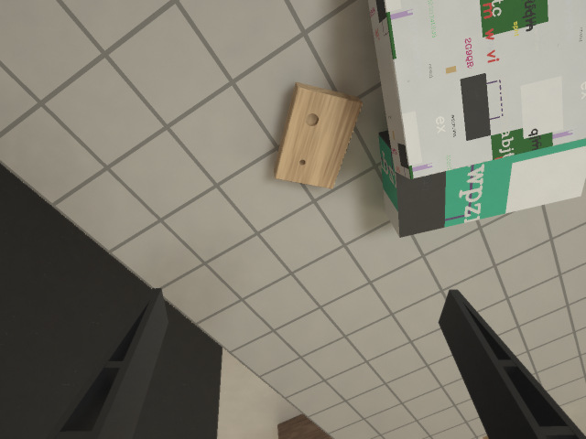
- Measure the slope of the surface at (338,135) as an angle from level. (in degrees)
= 0
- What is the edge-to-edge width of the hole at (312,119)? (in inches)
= 0.3
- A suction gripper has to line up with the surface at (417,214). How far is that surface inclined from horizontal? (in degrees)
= 0
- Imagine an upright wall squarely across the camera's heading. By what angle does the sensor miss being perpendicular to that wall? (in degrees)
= 34
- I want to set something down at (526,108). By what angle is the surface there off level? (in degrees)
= 18
